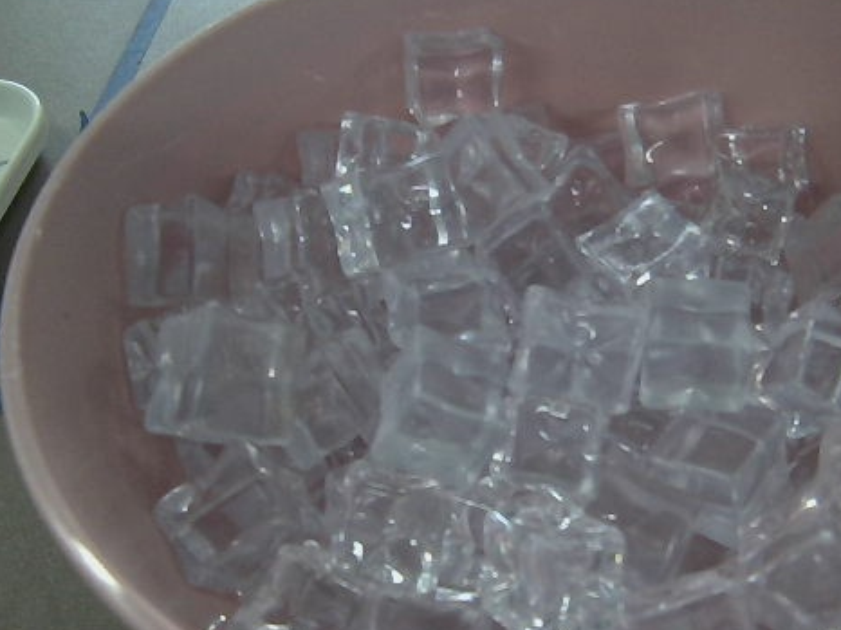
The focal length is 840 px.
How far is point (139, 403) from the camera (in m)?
0.165
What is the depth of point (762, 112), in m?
0.218
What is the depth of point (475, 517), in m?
0.155
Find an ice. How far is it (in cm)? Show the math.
Location: (453, 71)
Edge pixels: (404, 81), (501, 74)
Size in the image = sqrt((501 - 404)^2 + (81 - 74)^2) = 97 px
Physical size ≈ 2.6 cm
Distance = focal length * physical size / size in the image = 840 * 2.6 / 97 = 22.5 cm
